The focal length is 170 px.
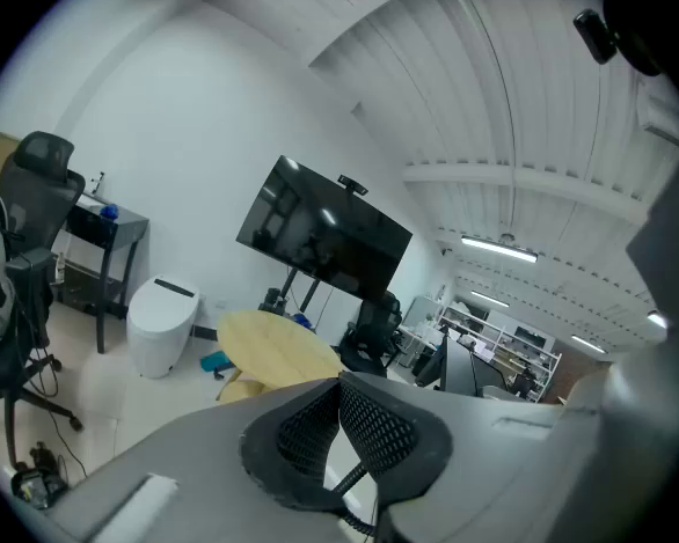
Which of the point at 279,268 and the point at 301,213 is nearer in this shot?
the point at 301,213

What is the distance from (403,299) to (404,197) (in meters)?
1.714

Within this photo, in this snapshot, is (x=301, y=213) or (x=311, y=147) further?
(x=311, y=147)

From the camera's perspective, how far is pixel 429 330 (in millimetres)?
2463

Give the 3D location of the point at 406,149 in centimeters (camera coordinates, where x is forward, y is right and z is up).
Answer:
(180.2, 79.9, 146.1)

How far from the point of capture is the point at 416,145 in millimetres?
1657

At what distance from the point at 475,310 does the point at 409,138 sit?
5.017m

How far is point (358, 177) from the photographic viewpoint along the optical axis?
5.678 ft

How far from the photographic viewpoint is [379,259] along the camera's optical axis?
1.297 metres

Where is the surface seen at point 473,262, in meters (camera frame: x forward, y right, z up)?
(3.623, 3.203, 0.254)

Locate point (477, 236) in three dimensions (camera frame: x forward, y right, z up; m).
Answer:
(2.630, 2.450, 0.640)

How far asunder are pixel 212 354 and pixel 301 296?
95.9cm

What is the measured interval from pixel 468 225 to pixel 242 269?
10.643 feet

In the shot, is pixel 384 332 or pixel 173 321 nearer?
pixel 173 321

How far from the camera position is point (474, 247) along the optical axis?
3.008m

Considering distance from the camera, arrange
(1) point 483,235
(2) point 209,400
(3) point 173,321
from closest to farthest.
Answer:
(3) point 173,321 → (2) point 209,400 → (1) point 483,235

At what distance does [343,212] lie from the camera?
1187mm

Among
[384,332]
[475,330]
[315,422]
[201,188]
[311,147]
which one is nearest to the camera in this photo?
[315,422]

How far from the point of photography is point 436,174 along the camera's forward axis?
1.744 meters

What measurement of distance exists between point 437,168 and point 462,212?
96.4 centimetres

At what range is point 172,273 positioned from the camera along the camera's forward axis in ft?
3.141

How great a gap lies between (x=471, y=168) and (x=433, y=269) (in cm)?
246.1

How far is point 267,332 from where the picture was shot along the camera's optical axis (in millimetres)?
689
